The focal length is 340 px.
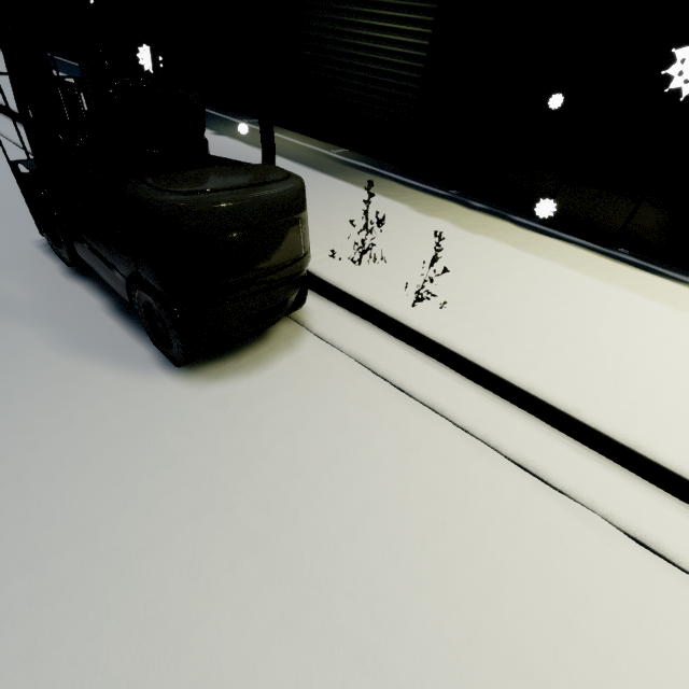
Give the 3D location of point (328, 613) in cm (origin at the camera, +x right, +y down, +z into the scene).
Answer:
(-7, 113, 146)

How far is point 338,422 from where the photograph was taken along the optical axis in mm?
2203

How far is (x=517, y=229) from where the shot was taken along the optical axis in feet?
15.4

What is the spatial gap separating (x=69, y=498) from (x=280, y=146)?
644 cm

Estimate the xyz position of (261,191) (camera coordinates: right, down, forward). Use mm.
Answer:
(-466, -856, 1923)

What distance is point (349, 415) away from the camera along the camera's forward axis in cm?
225

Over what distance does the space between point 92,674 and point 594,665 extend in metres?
1.97

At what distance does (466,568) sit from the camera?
5.45ft

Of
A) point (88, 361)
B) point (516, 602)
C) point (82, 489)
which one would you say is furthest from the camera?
point (88, 361)

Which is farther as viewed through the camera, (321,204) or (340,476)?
(321,204)

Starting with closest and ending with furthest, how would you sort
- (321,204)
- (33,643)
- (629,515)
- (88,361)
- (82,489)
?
1. (33,643)
2. (82,489)
3. (629,515)
4. (88,361)
5. (321,204)

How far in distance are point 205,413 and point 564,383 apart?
236cm

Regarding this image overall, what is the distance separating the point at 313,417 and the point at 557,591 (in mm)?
1508

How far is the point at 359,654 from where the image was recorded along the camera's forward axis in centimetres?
138

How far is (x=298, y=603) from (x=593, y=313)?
3.35 metres

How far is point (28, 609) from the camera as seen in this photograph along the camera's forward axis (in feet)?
4.39

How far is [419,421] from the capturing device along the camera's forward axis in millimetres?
2307

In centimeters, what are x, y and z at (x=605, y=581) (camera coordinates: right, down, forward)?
(129, 118, 171)

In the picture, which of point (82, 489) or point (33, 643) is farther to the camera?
point (82, 489)

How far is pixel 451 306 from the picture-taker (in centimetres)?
294

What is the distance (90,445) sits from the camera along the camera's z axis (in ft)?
6.08

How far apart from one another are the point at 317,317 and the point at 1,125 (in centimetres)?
679

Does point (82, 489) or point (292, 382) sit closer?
point (82, 489)
